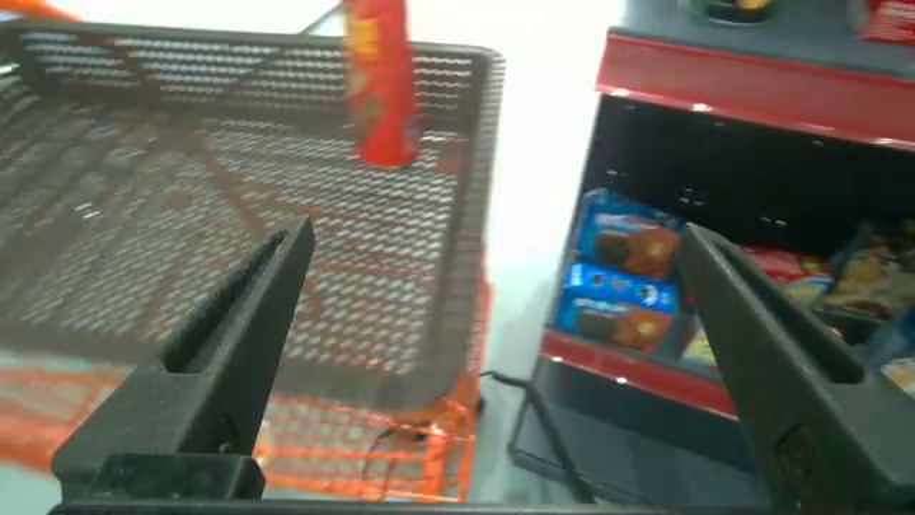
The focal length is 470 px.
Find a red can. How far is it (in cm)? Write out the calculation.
Position in the image: (381, 86)
Opposite edges: (347, 85), (412, 81)
Size in the image = √((412 - 347)² + (85 - 81)²) = 65 px
True size ≈ 5.1 cm
Depth = focal length × true size / size in the image = 470 × 5.1 / 65 = 36.9 cm
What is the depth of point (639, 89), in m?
0.328
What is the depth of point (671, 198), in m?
0.683
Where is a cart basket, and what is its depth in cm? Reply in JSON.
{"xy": [143, 172], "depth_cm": 43.6}
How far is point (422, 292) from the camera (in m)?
0.345
